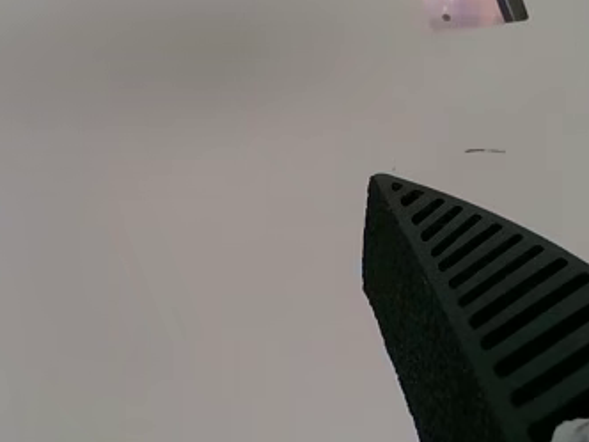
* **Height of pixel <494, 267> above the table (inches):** 8.8
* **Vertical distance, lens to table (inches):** 12.3
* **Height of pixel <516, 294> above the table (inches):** 8.9
